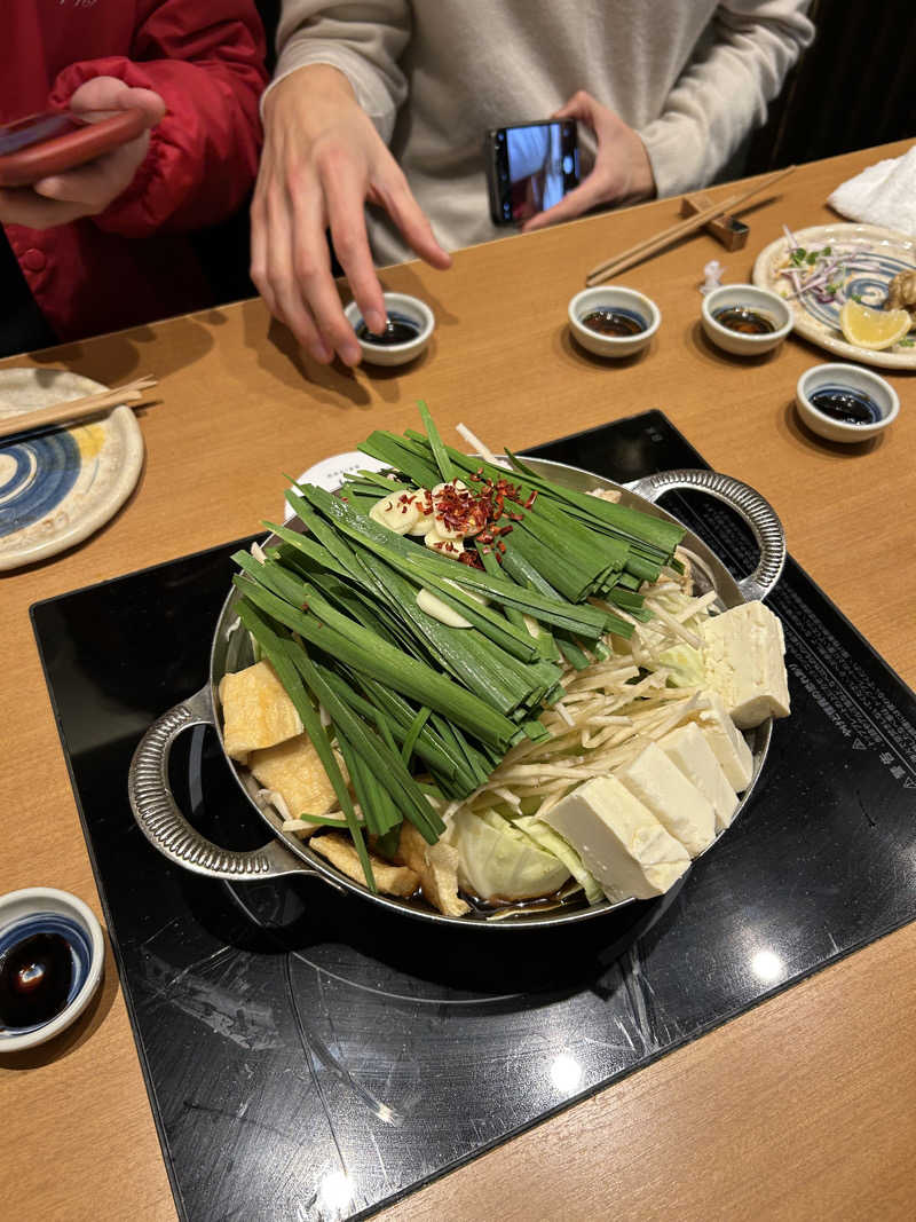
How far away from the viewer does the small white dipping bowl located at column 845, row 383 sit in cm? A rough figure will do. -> Roughly 64 centimeters.
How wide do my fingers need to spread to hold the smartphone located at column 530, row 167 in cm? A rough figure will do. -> Maybe 8 centimeters.
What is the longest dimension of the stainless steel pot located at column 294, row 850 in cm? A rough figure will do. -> I'd put the stainless steel pot located at column 294, row 850 at 32 centimeters.
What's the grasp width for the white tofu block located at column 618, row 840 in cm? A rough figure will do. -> Something like 3 centimeters.
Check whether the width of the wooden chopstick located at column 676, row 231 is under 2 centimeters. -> Yep
